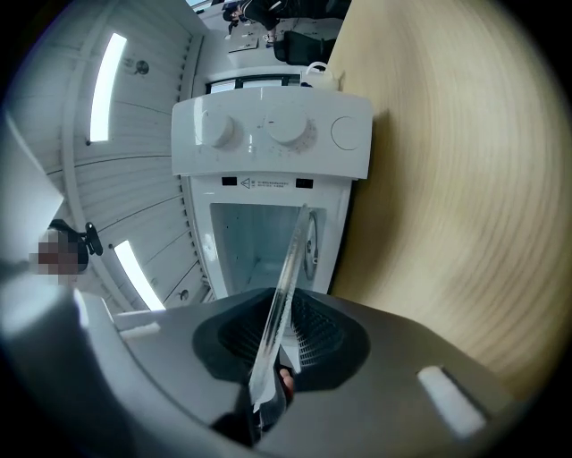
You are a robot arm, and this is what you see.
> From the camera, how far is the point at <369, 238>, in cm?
15.4 cm from the camera.
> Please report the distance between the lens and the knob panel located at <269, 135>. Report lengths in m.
That's 0.121 m.
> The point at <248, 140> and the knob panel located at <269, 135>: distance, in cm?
Best guess: 2.2 cm.
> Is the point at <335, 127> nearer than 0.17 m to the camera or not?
Yes
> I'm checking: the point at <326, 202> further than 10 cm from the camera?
Yes
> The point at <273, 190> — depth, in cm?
17.5 cm from the camera.
